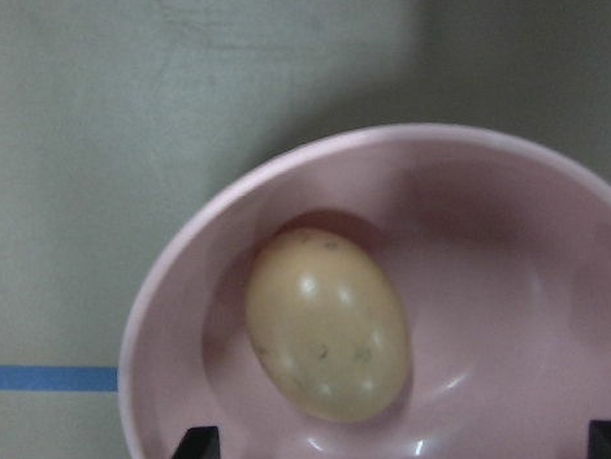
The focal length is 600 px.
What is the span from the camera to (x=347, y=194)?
0.168 meters

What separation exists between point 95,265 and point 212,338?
0.149ft

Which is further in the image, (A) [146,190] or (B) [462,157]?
(A) [146,190]

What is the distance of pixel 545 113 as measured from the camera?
170mm

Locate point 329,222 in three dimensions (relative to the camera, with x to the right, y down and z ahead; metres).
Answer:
(0.007, -0.002, 0.174)

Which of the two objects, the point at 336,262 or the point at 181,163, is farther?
the point at 181,163

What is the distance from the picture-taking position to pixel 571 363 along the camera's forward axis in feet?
0.543

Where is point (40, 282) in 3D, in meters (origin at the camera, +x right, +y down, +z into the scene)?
(-0.082, 0.017, 0.196)

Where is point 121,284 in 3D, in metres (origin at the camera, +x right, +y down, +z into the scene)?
(-0.058, 0.017, 0.195)

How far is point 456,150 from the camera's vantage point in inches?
5.14

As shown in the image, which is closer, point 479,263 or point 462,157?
point 462,157

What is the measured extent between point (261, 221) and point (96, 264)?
61mm

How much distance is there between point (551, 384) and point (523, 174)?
7.3 cm

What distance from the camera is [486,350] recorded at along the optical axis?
0.186 m

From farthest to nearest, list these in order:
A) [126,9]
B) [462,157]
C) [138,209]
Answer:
[138,209] > [126,9] > [462,157]

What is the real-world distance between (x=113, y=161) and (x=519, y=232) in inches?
4.67

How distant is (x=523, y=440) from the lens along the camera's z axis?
0.575 feet

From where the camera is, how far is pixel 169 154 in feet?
0.587

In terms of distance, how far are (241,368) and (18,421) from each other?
0.086 m

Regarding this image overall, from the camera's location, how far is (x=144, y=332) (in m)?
0.139

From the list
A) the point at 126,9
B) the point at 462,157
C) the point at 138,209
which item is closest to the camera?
the point at 462,157

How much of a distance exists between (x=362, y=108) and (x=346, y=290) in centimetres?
5.3

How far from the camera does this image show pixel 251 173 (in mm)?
124
